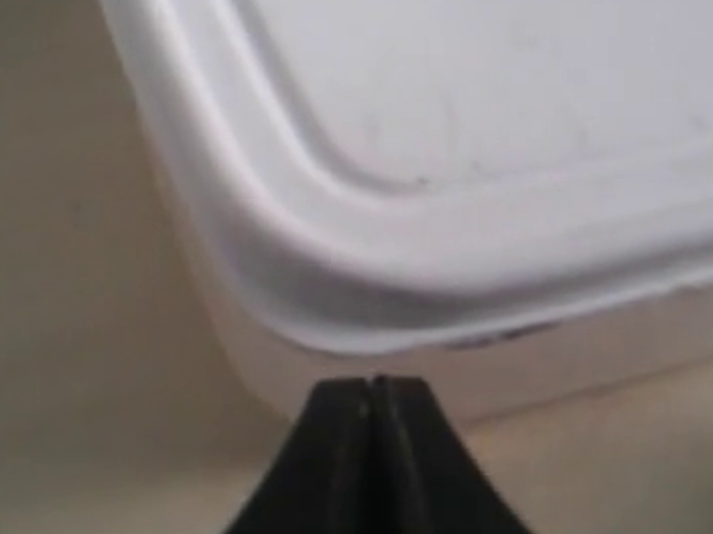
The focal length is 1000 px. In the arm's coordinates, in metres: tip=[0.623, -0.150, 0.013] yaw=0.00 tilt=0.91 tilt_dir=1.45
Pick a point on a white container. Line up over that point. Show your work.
White container: pixel (567, 49)
Spot straight below the gripper: (330, 528)
Offset right in the picture ≈ 0.022 m
Offset up in the picture ≈ 0.046 m
Picture right, in the arm's axes = (cos(yaw), sin(yaw)) = (cos(0.00), sin(0.00)) = (1.000, 0.000)
Picture up, in the arm's axes = (-sin(yaw), cos(yaw)) = (0.000, 1.000)
Move = offset right × picture right + offset up × picture up = 0.022 × (1.000, 0.000) + 0.046 × (0.000, 1.000) = (0.022, 0.046) m
New position = tip + move = (0.623, -0.150) + (0.022, 0.046) = (0.645, -0.104) m
Length of the move = √(0.022² + 0.046²) = 0.051 m
Lined up before moving (within 0.02 m)? 0.051 ≥ 0.02, so no
